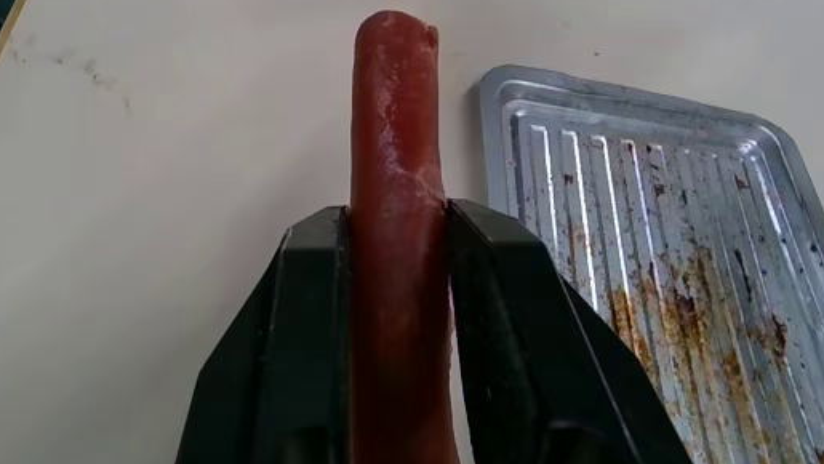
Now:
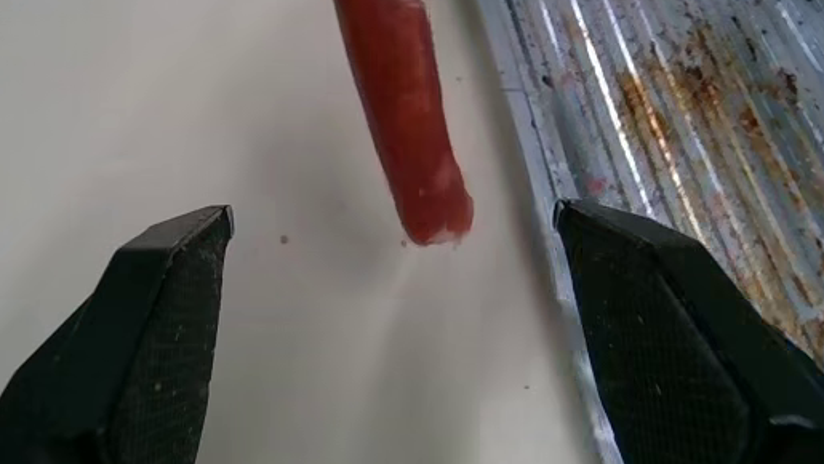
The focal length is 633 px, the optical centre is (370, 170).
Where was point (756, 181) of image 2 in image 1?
[727, 436]
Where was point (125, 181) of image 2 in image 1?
[106, 306]
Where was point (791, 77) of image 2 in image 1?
[781, 327]
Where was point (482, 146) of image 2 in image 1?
hidden
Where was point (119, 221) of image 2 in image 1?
[89, 348]
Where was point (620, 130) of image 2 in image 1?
hidden
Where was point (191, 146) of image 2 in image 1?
[178, 282]
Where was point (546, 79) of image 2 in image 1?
hidden
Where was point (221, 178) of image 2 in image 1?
[200, 323]
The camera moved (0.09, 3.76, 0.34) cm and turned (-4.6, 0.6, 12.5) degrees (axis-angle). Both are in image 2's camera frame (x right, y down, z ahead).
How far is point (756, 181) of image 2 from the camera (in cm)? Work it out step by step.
Same point in image 1: (727, 436)
Lens distortion: small
With the camera's turn undone = (727, 436) rotated by (4.6, -0.6, -12.5) degrees = (752, 298)
Shift in y = 298 - 181 = 117 px
Pixels from centre = 298 - 170 = 128 px
Depth = (focal length * move down - pixels from centre * move ahead) / shift = (633 * 3.76 - 128 * 0.34) / 117 = (2380.08 - 43.52) / 117 = 2336.56 / 117 = 20.0 cm
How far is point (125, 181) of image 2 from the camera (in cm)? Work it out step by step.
Same point in image 1: (106, 306)
Lens distortion: small
With the camera's turn undone = (106, 306) rotated by (4.6, -0.6, -12.5) degrees = (133, 308)
Shift in y = 308 - 181 = 127 px
Pixels from centre = 308 - 170 = 138 px
Depth = (focal length * move down - pixels from centre * move ahead) / shift = (633 * 3.76 - 138 * 0.34) / 127 = (2380.08 - 46.92) / 127 = 2333.16 / 127 = 18.4 cm
